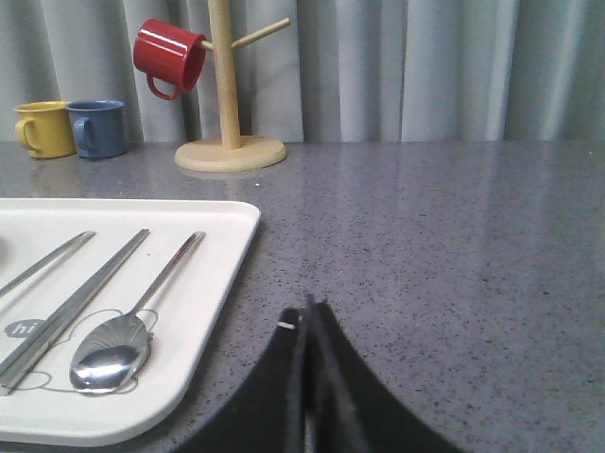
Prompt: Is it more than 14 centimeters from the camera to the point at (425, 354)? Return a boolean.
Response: true

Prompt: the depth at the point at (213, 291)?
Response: It's about 31.5 centimeters away.

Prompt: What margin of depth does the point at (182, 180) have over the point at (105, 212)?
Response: 10.1 centimeters behind.

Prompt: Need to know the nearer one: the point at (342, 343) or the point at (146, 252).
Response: Looks like the point at (342, 343).

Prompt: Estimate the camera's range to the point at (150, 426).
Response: Around 20.3 centimeters.

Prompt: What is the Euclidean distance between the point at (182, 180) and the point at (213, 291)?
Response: ~26.2 centimeters

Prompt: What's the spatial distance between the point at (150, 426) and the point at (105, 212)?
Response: approx 28.8 centimeters

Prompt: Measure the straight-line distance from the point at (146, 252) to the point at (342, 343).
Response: The distance is about 30.8 centimeters.

